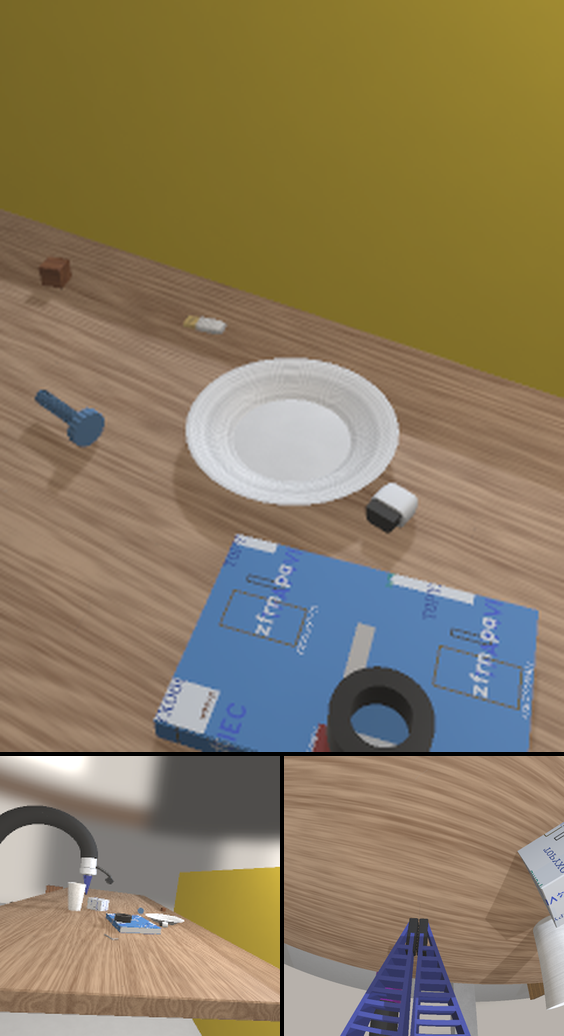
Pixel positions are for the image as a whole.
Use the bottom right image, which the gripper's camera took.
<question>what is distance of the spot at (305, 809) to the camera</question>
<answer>10.7cm.</answer>
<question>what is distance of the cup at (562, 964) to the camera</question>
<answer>13.1cm.</answer>
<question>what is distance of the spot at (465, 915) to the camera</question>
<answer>18.3cm.</answer>
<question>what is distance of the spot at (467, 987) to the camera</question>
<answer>113.2cm.</answer>
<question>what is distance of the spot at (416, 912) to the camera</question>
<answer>18.4cm.</answer>
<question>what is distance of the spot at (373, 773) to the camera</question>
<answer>9.2cm.</answer>
